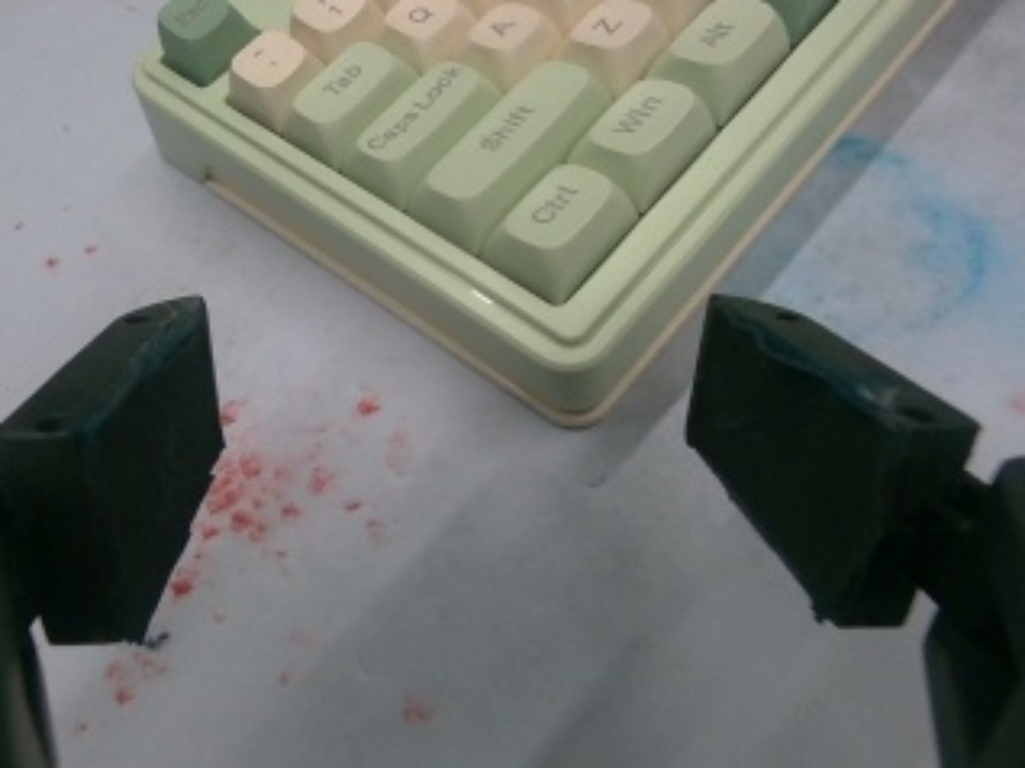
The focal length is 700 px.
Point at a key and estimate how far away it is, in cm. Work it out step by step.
Location: (562, 227)
Edge pixels: (518, 280), (606, 177)
Span in pixels = √((606 - 518)² + (280 - 177)²) = 135 px
True span ≈ 2.2 cm
Depth = focal length · true span / span in pixels = 700 · 2.2 / 135 = 11.4 cm
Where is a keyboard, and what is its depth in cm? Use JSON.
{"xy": [530, 159], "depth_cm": 12.5}
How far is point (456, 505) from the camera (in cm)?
12.9
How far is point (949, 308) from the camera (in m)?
0.12
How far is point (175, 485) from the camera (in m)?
0.09
